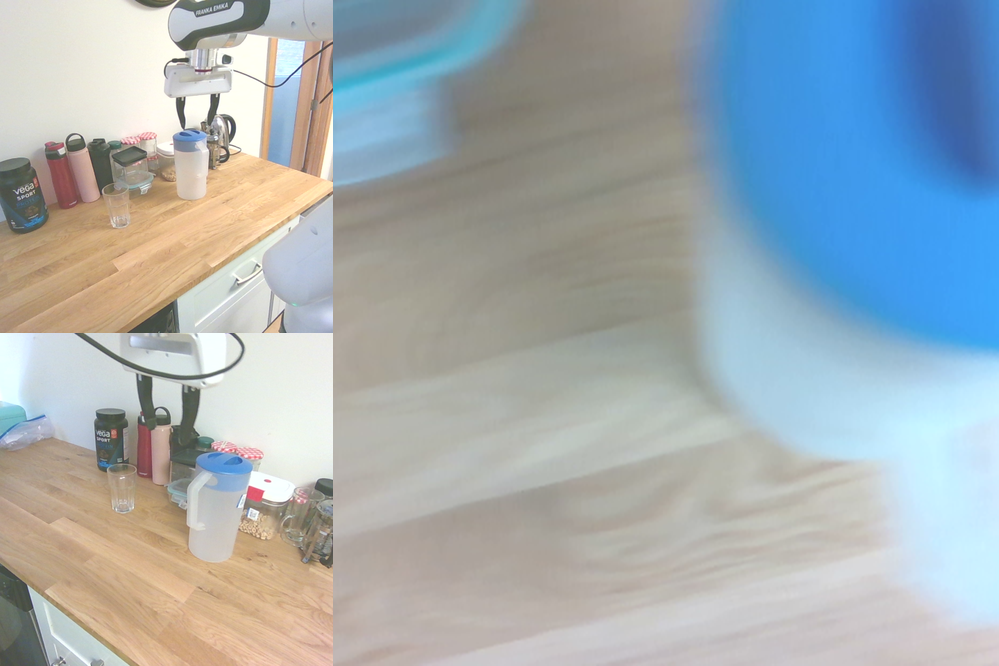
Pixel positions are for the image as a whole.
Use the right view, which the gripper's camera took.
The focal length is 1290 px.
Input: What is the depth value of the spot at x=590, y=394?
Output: The range from the camera to the spot at x=590, y=394 is 18.9 inches.
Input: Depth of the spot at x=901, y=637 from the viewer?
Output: The depth of the spot at x=901, y=637 is 18.3 inches.
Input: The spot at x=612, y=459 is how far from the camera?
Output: The estimated depth of the spot at x=612, y=459 from the camera is 18.7 inches.
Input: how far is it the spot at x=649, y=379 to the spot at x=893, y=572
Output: The straight-line distance between the spot at x=649, y=379 and the spot at x=893, y=572 is 4.4 inches.
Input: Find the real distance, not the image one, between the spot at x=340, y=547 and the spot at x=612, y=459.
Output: In the real scene, the spot at x=340, y=547 and the spot at x=612, y=459 are separated by 4.1 inches, point to point.
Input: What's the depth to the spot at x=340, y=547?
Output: The spot at x=340, y=547 is at a depth of 18.4 inches.
